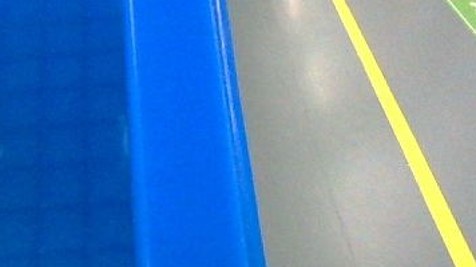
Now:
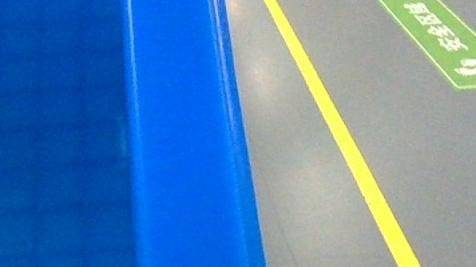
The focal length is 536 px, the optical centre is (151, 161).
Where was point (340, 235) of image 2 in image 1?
[391, 209]
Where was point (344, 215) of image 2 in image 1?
[396, 192]
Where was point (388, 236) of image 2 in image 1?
[438, 214]
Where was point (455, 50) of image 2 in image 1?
out of view
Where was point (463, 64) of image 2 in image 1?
out of view
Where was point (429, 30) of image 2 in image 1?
out of view
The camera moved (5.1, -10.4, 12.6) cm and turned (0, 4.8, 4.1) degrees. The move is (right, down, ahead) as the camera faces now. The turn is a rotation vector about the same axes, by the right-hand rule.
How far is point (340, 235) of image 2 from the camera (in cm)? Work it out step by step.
In image 1: (391, 209)
Lens distortion: small
Corrected for the turn = (391, 209) rotated by (0, -4.8, -4.1) degrees = (342, 192)
Shift in y = 192 - 235 = -43 px
Pixels from centre = 192 - 161 = 31 px
Depth = (focal length × move down - pixels from centre × move ahead) / shift = (536 × (-10.4) - 31 × 12.6) / (-43) = (-5574.4 - 390.6) / (-43) = -5965 / (-43) = 138.7 cm
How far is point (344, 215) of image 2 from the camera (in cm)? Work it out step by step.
In image 1: (396, 192)
Lens distortion: small
Corrected for the turn = (396, 192) rotated by (0, -4.8, -4.1) degrees = (345, 176)
Shift in y = 176 - 215 = -39 px
Pixels from centre = 176 - 161 = 15 px
Depth = (focal length × move down - pixels from centre × move ahead) / shift = (536 × (-10.4) - 15 × 12.6) / (-39) = (-5574.4 - 189) / (-39) = -5763.4 / (-39) = 147.8 cm
